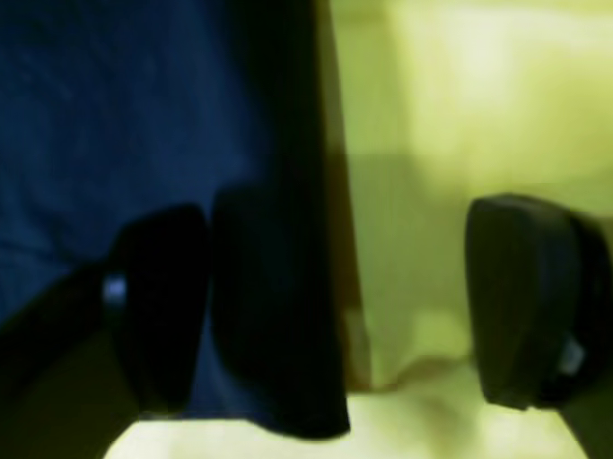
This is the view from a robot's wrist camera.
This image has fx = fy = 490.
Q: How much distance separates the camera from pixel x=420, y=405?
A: 13 cm
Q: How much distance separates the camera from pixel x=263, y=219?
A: 13 cm
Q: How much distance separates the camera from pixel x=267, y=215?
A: 13 cm
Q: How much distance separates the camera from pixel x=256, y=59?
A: 13 cm
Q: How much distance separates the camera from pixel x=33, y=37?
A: 16 cm
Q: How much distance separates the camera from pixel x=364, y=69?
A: 13 cm
